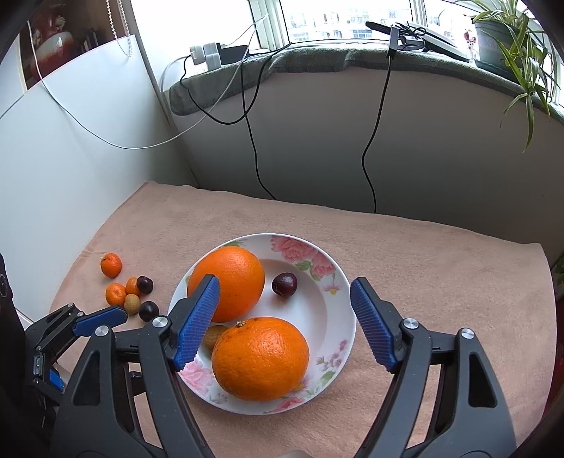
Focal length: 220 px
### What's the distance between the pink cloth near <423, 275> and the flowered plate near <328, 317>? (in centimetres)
about 11.2cm

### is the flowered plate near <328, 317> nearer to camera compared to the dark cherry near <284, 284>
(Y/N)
Y

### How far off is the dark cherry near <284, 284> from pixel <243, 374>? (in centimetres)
about 10.0cm

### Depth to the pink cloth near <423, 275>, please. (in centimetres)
about 18.7cm

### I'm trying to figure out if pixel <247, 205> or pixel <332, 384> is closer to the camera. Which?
pixel <332, 384>

